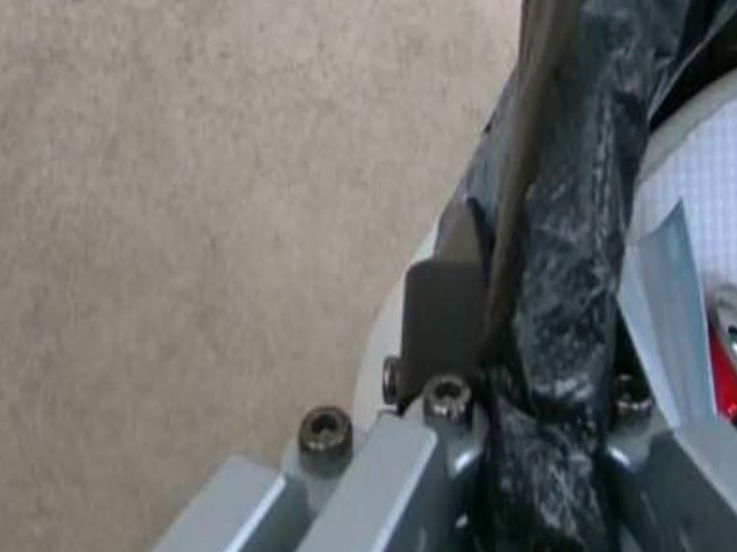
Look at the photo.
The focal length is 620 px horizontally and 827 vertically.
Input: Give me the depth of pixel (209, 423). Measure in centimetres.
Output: 44.2cm
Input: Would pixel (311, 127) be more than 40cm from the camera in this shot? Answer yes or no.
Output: yes
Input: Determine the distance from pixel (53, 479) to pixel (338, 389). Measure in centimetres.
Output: 18.9cm
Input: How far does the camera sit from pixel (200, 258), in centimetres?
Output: 47.4cm
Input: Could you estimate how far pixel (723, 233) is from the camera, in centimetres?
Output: 18.5cm
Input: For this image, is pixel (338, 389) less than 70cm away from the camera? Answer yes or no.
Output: yes
